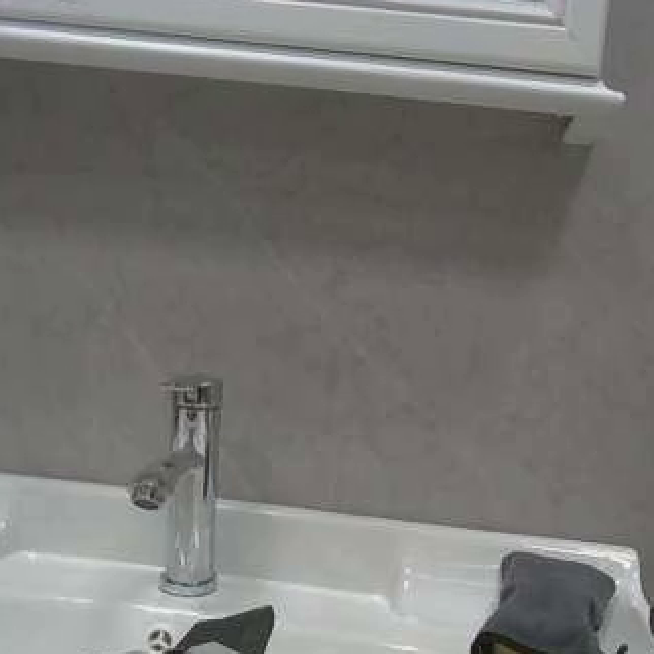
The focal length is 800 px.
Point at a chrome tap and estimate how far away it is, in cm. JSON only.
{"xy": [189, 480], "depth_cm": 67.2}
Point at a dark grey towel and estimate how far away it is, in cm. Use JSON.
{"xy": [543, 616], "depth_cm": 60.7}
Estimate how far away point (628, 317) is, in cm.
72.9
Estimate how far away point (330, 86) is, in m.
0.616
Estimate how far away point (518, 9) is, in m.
0.597
